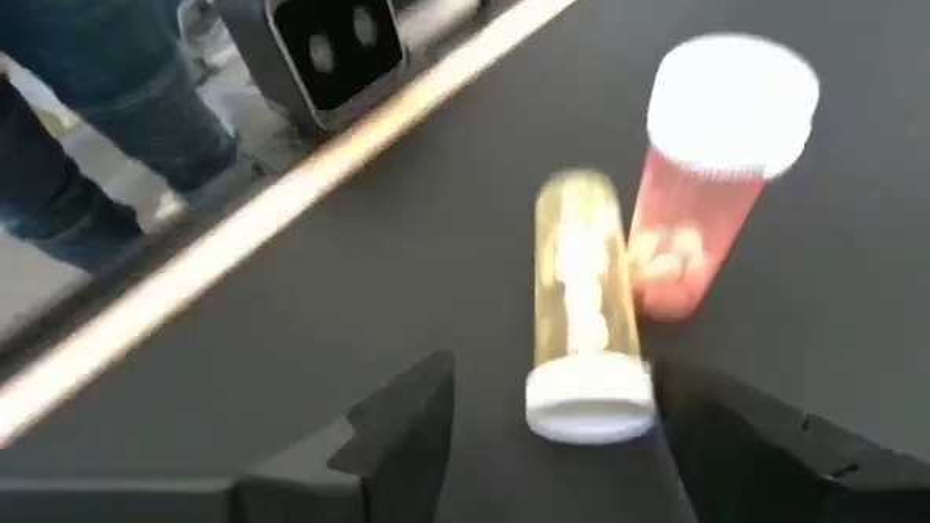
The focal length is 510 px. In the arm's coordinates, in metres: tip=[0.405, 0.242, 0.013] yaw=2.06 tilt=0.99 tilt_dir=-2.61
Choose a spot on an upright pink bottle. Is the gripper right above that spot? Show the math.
Upright pink bottle: at (710, 170)
Spot straight below the gripper: (553, 368)
Gap right in the image ≈ 0.030 m
Gap up in the image ≈ 0.022 m
Image right, in the arm's axes = (cos(yaw), sin(yaw)) = (cos(2.06), sin(2.06)) = (-0.470, 0.883)
Image up, in the arm's axes = (-sin(yaw), cos(yaw)) = (-0.883, -0.470)
Move = gap right · image right + gap up · image up = 0.030 · (-0.470, 0.883) + 0.022 · (-0.883, -0.470) = (-0.034, 0.016) m
New position = tip + move = (0.405, 0.242) + (-0.034, 0.016) = (0.371, 0.258) m
Length of the move = √((-0.034)² + 0.016²) = 0.038 m
Lined up (within 0.02 m)? 0.038 ≥ 0.02, so no
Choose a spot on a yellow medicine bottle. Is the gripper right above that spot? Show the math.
Yellow medicine bottle: at (585, 303)
Spot straight below the gripper: (553, 368)
Gap right in the image ≈ 0.008 m
Gap up in the image ≈ 0.013 m
Image right, in the arm's axes = (cos(yaw), sin(yaw)) = (cos(2.06), sin(2.06)) = (-0.470, 0.883)
Image up, in the arm's axes = (-sin(yaw), cos(yaw)) = (-0.883, -0.470)
Move = gap right · image right + gap up · image up = 0.008 · (-0.470, 0.883) + 0.013 · (-0.883, -0.470) = (-0.015, 0.001) m
New position = tip + move = (0.405, 0.242) + (-0.015, 0.001) = (0.390, 0.243) m
Length of the move = √((-0.015)² + 0.001²) = 0.015 m
Lined up (within 0.02 m)? 0.015 < 0.02, so yes
